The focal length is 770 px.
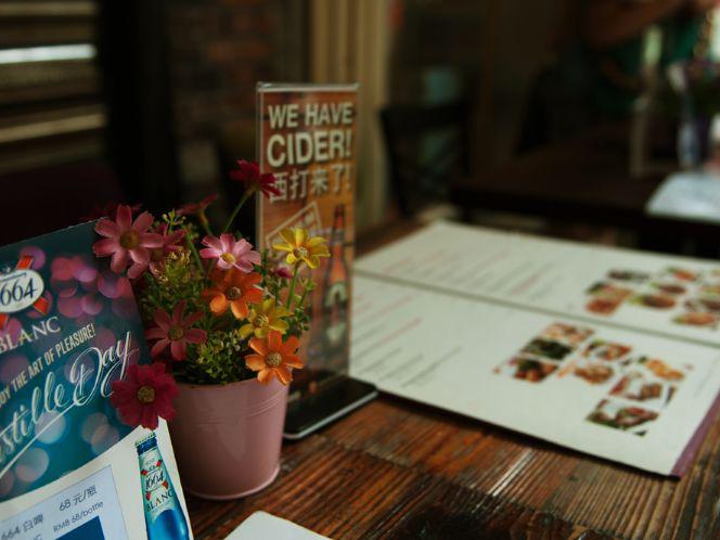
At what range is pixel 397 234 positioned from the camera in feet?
4.69

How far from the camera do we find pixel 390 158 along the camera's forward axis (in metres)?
2.01

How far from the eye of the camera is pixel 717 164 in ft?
6.60

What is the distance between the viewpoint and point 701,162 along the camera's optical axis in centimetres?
194

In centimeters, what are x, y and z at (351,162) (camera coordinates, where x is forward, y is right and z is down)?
(78, -1, -11)

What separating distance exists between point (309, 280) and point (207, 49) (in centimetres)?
214

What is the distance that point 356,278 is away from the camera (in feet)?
3.93

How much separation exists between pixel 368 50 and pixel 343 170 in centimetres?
248

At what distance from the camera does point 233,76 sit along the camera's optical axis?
270 cm

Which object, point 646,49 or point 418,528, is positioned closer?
point 418,528

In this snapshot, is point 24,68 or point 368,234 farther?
point 24,68

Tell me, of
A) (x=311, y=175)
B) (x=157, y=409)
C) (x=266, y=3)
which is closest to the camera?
(x=157, y=409)

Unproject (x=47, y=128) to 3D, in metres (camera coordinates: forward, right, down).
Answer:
(2.29, -0.93, -0.42)

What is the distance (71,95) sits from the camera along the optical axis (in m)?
2.33

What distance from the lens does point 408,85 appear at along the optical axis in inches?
159

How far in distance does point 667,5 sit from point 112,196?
2.17m

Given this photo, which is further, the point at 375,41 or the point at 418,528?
the point at 375,41

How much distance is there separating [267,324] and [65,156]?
202cm

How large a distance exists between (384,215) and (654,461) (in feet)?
9.61

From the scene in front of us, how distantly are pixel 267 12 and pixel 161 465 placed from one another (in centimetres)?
247

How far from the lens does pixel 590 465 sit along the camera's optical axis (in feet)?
2.36

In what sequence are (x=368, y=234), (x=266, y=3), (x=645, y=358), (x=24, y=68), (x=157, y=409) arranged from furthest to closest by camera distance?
(x=266, y=3), (x=24, y=68), (x=368, y=234), (x=645, y=358), (x=157, y=409)

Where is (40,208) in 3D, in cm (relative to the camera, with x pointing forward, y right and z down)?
(113, -47, -9)
